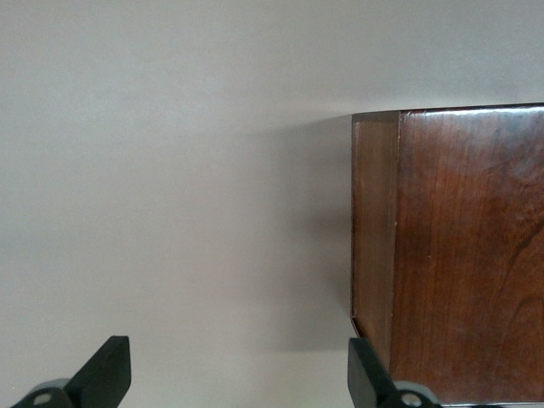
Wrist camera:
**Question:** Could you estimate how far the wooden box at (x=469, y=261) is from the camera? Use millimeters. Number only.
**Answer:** 397

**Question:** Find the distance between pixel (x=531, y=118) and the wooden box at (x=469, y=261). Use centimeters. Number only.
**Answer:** 15.3

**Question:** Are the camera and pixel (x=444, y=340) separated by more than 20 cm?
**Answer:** yes

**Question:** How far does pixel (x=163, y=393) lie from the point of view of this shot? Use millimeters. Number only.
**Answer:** 676

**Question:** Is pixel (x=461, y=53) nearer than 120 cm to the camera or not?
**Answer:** yes

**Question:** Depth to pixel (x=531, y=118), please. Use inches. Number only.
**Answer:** 14.4

